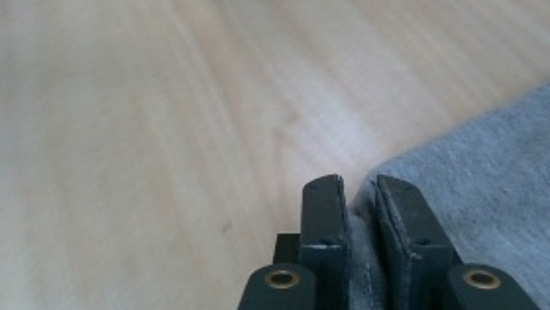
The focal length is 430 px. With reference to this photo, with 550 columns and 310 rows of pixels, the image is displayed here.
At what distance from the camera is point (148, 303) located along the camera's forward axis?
125 mm

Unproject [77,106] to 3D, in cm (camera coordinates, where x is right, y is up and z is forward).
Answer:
(-7.6, 1.8, 17.6)

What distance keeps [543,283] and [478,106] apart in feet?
0.244

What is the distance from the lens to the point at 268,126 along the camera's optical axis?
0.155 metres

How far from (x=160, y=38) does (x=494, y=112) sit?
13.8 cm

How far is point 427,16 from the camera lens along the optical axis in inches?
6.80

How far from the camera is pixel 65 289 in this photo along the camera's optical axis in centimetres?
13.3

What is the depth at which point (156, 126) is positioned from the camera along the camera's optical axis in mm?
164

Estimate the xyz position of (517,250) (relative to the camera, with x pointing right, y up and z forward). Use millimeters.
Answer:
(57, -22, 93)

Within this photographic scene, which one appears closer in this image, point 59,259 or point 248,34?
point 59,259

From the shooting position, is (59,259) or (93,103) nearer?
(59,259)

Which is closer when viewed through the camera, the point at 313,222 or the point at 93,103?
the point at 313,222

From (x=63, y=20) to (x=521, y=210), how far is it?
20.6 cm

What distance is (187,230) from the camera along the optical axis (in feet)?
0.448

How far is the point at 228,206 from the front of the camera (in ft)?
0.455

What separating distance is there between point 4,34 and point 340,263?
20.4 centimetres

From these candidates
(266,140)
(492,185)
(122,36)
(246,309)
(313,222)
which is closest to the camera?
(246,309)

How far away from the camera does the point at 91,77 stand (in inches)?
7.27

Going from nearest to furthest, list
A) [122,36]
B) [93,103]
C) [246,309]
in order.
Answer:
[246,309] → [93,103] → [122,36]

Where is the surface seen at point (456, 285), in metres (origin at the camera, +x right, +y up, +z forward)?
(0.029, -0.021, 0.065)

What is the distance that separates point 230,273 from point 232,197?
2.6cm

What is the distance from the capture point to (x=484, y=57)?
0.155m

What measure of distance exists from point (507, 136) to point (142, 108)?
0.129 m
